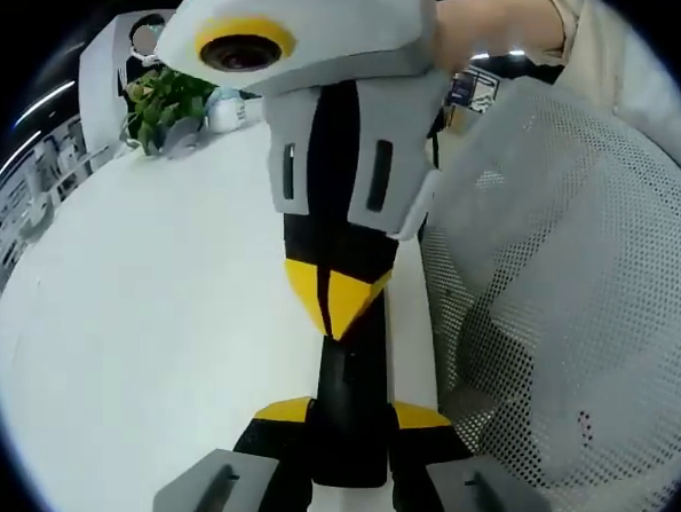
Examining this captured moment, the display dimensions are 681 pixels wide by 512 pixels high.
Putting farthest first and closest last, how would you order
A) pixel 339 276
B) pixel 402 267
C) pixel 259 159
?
pixel 259 159
pixel 402 267
pixel 339 276

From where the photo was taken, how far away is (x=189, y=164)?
0.380 m

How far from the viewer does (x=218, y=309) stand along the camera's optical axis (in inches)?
6.41

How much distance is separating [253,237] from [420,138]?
190mm

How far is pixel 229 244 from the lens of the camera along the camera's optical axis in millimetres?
215

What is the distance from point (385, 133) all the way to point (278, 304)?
0.136 metres

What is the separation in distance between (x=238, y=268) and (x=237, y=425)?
0.413 feet

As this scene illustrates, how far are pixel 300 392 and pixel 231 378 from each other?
4.6cm

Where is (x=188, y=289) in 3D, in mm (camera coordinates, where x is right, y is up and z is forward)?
(-130, -25, 175)

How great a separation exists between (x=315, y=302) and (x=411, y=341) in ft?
0.238

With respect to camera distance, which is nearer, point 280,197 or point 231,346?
point 280,197

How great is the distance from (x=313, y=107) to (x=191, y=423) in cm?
18.1

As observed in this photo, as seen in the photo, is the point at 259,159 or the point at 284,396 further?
the point at 259,159

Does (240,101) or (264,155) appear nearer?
(264,155)

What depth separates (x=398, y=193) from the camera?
0.271 feet

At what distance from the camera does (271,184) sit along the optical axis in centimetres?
11.4

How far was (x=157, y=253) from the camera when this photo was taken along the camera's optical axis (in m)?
0.204

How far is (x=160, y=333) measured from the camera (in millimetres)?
142

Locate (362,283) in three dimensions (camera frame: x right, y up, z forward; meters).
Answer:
(0.009, -0.012, 0.103)

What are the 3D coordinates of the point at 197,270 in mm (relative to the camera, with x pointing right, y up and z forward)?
(-129, -10, 190)

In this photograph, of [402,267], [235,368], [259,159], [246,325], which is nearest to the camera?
[235,368]

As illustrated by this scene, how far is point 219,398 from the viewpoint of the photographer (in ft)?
0.382

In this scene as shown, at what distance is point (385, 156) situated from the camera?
82mm
